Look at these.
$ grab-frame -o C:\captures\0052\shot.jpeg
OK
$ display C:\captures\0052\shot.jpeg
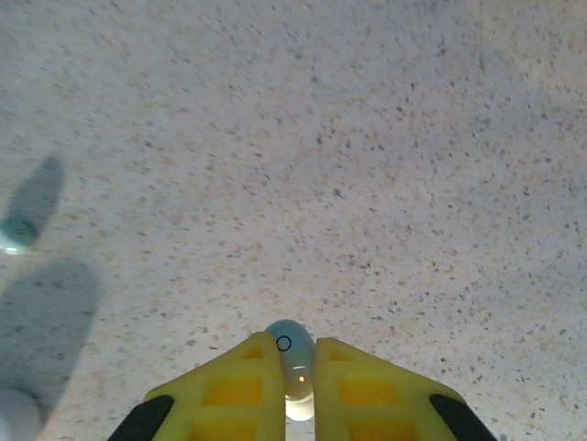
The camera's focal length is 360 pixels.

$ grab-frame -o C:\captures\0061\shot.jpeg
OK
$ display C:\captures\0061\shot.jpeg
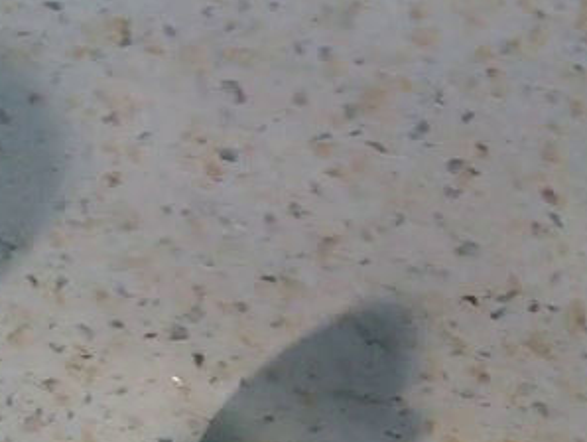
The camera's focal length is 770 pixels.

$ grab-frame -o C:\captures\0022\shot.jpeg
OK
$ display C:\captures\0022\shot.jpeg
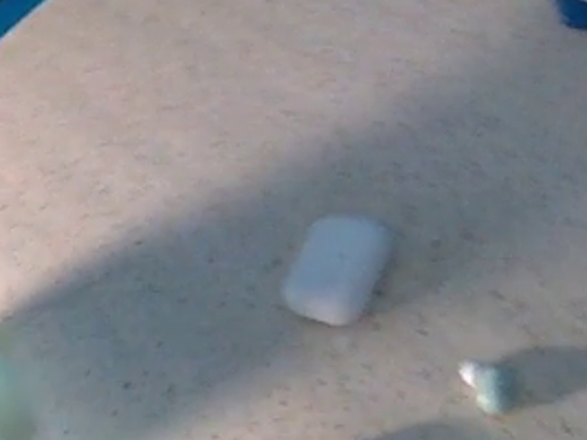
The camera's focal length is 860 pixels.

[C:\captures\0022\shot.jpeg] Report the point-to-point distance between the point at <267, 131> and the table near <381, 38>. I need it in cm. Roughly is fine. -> That's roughly 10 cm.
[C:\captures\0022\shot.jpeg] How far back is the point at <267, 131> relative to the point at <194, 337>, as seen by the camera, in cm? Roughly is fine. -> About 8 cm.
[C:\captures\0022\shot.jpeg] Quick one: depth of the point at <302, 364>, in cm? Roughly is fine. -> It's roughly 44 cm from the lens.
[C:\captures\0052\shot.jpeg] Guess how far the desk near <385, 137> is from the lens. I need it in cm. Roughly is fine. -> Around 20 cm.
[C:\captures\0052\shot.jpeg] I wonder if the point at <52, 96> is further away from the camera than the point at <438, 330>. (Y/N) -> Y
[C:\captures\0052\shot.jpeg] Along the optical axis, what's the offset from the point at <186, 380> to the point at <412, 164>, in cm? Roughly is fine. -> About 13 cm.
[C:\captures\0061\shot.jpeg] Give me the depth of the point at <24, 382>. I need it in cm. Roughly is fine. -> 14 cm, roughly.
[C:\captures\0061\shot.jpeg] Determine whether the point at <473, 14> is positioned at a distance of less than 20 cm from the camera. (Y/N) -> Y
